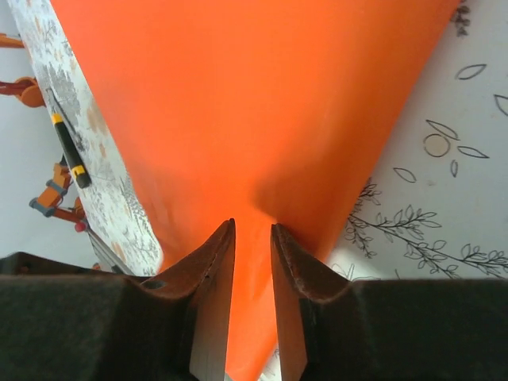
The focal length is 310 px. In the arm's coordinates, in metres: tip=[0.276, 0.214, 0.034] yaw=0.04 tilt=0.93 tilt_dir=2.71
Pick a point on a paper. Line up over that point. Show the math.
Paper: pixel (254, 103)
Spot straight below the gripper: (273, 218)
Error right in the image: about -0.015 m
Error up in the image: about 0.055 m
Image right, in the arm's axes = (cos(yaw), sin(yaw)) = (cos(0.04), sin(0.04)) = (0.999, 0.040)
Image up, in the arm's axes = (-sin(yaw), cos(yaw)) = (-0.040, 0.999)
Move = error right * image right + error up * image up = -0.015 * (0.999, 0.040) + 0.055 * (-0.040, 0.999) = (-0.017, 0.054) m
Goal = tip + move = (0.276, 0.214) + (-0.017, 0.054) = (0.259, 0.268) m
Distance to move = sqrt((-0.017)^2 + 0.054^2) = 0.057 m
Lined up before the move (within 0.02 m)? 0.057 >= 0.02, so no
